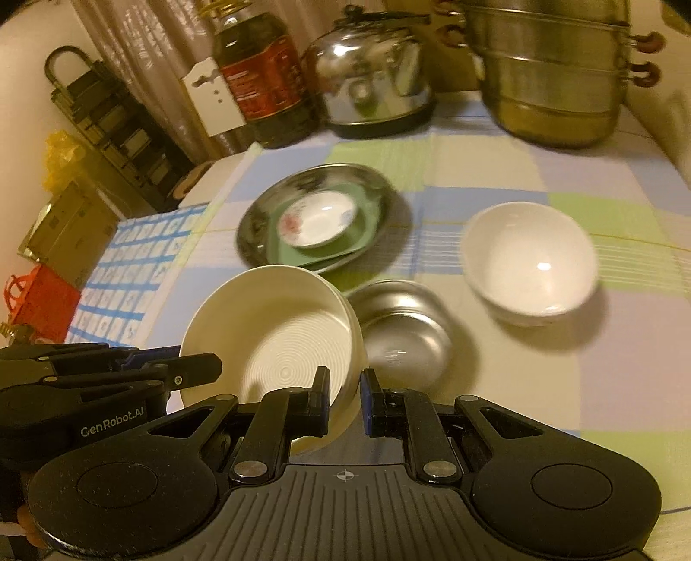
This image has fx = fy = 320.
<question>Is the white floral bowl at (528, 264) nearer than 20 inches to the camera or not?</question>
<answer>Yes.</answer>
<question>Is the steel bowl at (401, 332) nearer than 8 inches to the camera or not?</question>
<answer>No.</answer>
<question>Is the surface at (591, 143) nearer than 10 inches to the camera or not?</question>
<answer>No.</answer>
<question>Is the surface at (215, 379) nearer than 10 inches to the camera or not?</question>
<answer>Yes.</answer>
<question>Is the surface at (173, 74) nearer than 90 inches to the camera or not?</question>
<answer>Yes.</answer>
